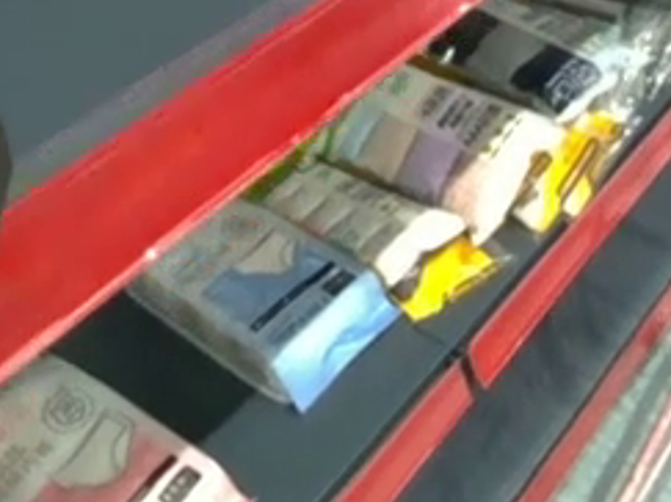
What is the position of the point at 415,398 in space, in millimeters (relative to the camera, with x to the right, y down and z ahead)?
(60, 111, 699)

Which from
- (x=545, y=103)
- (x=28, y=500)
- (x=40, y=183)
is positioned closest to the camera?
(x=40, y=183)

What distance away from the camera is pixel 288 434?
665 mm

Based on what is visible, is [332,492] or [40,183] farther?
[332,492]

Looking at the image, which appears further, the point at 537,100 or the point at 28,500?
the point at 537,100

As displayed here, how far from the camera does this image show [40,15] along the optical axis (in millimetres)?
295

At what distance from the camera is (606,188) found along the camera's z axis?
33.17 inches

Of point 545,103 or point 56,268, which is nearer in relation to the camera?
point 56,268

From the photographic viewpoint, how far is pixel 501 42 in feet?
2.732

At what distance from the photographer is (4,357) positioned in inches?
9.55

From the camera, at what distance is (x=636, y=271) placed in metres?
1.285

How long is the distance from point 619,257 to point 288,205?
0.681 m

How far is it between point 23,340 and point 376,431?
0.457 m

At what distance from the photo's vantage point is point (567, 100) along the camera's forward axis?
795 millimetres

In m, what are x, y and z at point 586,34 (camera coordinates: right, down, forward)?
(0.236, -0.205, 0.851)

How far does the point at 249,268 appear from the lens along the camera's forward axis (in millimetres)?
713

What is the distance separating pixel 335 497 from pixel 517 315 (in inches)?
9.09

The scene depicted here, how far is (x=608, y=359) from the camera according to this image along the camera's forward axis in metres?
1.194

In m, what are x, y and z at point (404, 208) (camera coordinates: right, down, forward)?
(0.057, -0.036, 0.762)

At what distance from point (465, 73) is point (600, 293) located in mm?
534

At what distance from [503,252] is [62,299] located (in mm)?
578

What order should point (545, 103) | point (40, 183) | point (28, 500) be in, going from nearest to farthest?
point (40, 183) → point (28, 500) → point (545, 103)

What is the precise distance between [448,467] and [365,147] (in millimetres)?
440
